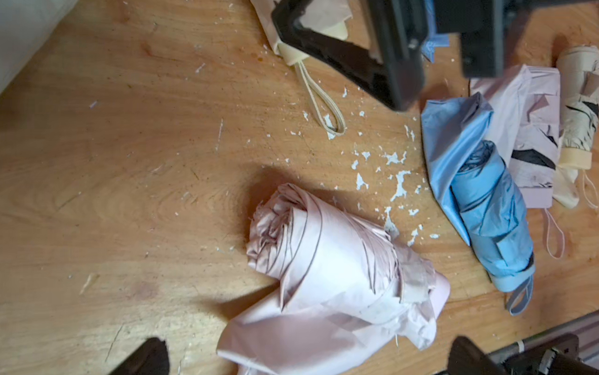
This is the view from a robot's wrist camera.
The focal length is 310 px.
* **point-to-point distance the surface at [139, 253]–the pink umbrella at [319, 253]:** 113 mm
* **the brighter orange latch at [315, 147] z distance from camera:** can't see any brighter orange latch
